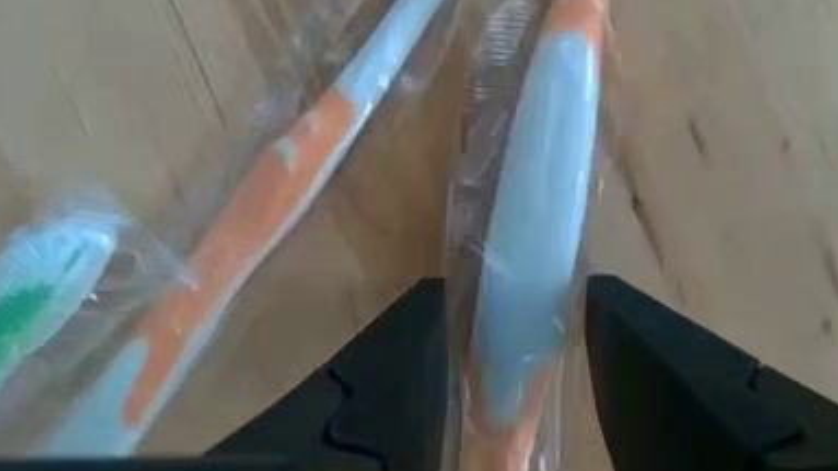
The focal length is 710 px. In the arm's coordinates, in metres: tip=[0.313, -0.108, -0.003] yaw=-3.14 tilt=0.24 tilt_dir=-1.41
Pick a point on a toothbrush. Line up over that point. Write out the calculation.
Toothbrush: at (545, 171)
Where the gripper would land: (528, 299)
Error right in the image ~ 0.002 m
Error up in the image ~ 0.020 m
Image right, in the arm's axes = (cos(yaw), sin(yaw)) = (cos(-3.14), sin(-3.14)) = (-1.000, -0.002)
Image up, in the arm's axes = (-sin(yaw), cos(yaw)) = (0.002, -1.000)
Move = error right * image right + error up * image up = 0.002 * (-1.000, -0.002) + 0.020 * (0.002, -1.000) = (-0.002, -0.020) m
Goal = tip + move = (0.313, -0.108) + (-0.002, -0.020) = (0.311, -0.128) m
Length of the move = sqrt((-0.002)**2 + (-0.020)**2) = 0.02010 m
Lined up before moving (within 0.02 m)? 0.02010 >= 0.02, so no
